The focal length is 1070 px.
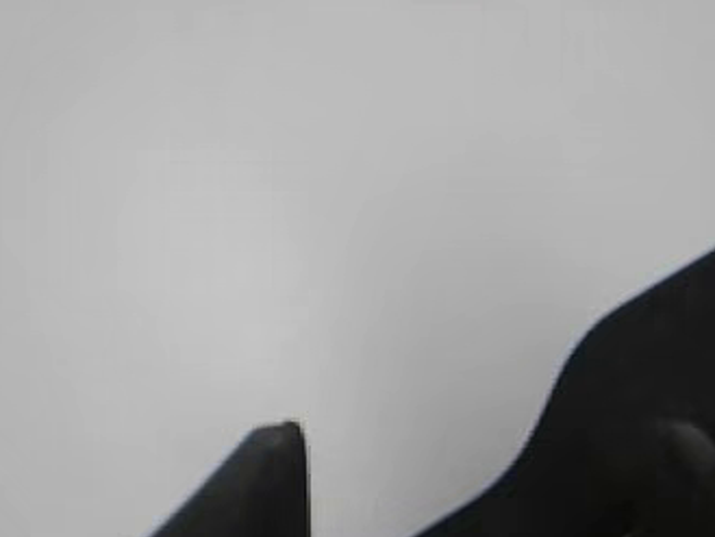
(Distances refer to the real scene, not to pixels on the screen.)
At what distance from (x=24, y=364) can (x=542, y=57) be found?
17.5 cm

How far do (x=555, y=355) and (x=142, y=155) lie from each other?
0.135m

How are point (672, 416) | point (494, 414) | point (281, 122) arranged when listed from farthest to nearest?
point (672, 416) → point (281, 122) → point (494, 414)

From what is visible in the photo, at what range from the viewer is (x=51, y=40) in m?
0.335

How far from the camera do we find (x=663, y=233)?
12.03 inches

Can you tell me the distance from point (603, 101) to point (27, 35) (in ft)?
0.582

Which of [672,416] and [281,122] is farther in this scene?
[672,416]

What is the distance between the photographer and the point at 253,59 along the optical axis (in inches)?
12.94

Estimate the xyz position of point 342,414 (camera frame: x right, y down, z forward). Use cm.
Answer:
(-0.4, 4.0, 30.2)

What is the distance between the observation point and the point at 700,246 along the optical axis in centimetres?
30.4

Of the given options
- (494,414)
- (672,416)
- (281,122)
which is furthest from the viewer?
(672,416)

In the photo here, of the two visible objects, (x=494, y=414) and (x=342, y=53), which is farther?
(x=342, y=53)

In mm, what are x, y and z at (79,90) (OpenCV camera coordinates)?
(-84, -54, 331)

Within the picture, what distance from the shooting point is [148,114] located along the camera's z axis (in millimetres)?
327

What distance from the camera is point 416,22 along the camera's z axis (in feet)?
1.073

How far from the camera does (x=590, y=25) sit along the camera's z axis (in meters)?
0.322

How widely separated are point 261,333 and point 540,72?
0.375ft

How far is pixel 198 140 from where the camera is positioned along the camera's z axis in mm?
324

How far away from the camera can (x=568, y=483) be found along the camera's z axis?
100.8 centimetres

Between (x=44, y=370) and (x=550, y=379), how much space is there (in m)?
0.142

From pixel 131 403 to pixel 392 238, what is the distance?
3.39 inches

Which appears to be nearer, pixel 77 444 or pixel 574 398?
pixel 77 444

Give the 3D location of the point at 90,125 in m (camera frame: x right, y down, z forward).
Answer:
(-0.080, -0.043, 0.328)
